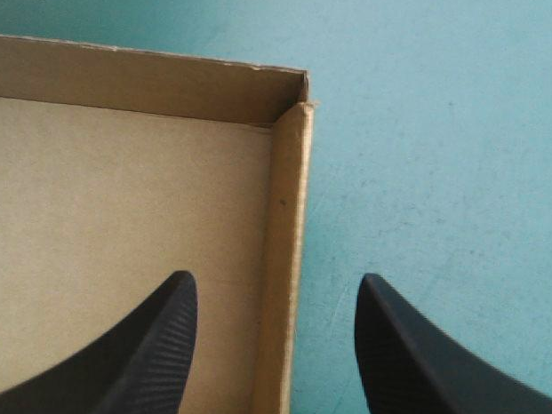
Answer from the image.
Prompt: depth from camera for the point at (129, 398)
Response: approximately 2.8 in

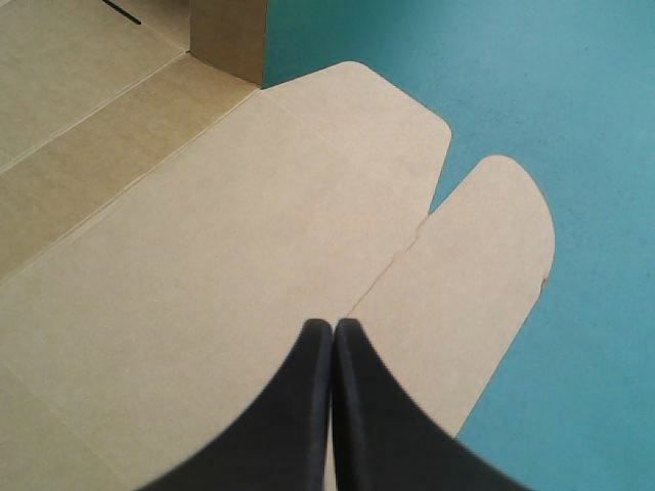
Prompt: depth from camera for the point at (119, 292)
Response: approximately 13.6 in

